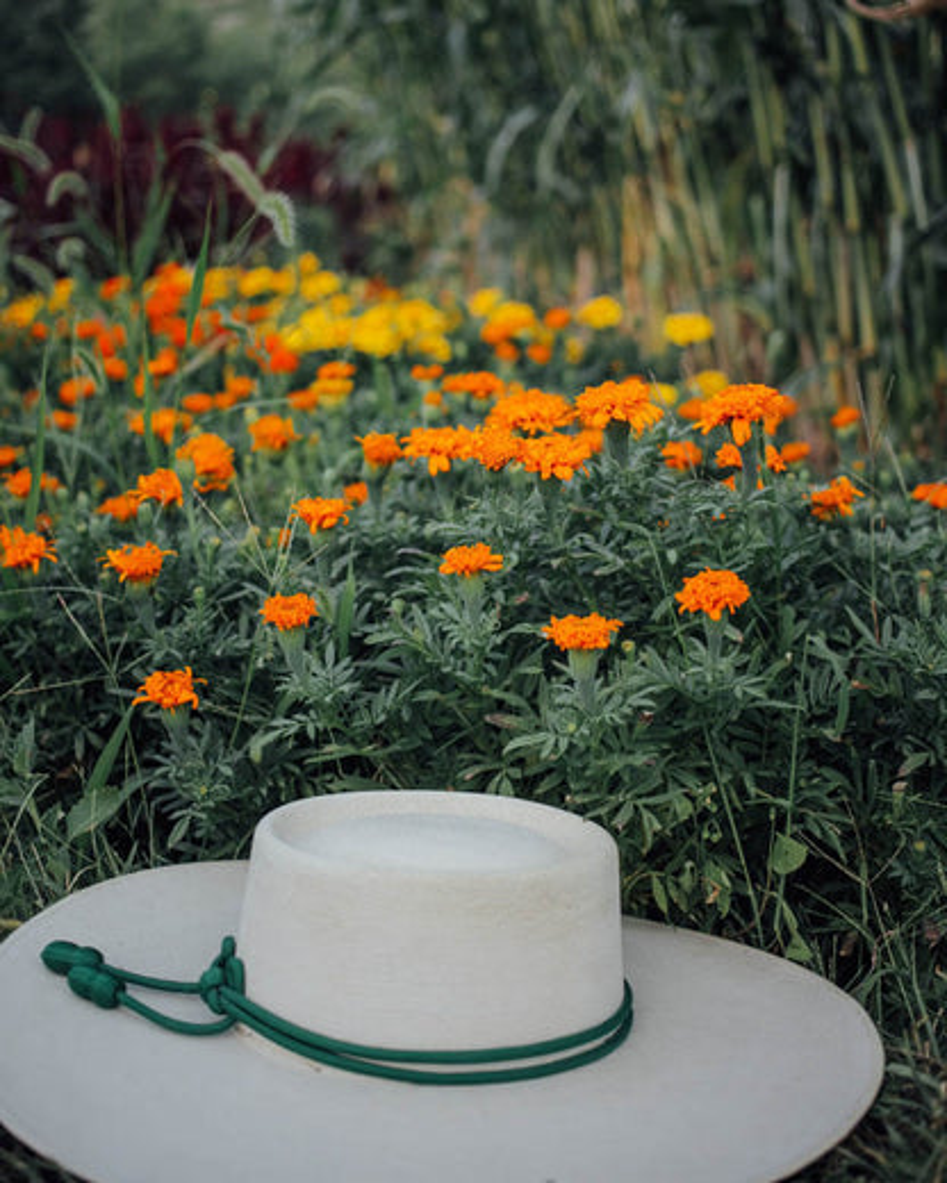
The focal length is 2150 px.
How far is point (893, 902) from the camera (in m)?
1.36
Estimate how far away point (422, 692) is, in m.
1.32
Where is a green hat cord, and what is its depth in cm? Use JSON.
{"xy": [324, 1047], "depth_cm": 101.7}
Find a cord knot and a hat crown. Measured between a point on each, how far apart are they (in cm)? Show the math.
Cord knot: at (221, 977), depth ≈ 105.9 cm
Hat crown: at (433, 920), depth ≈ 100.9 cm
Gap in the image plane ≈ 11.1 cm
Depth gap = 105.9 - 100.9 = 5.0 cm
Distance = √(gap in the image plane² + depth gap²) = √(11.1² + 5.0²) = 12.2 cm
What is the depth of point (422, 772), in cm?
137.4
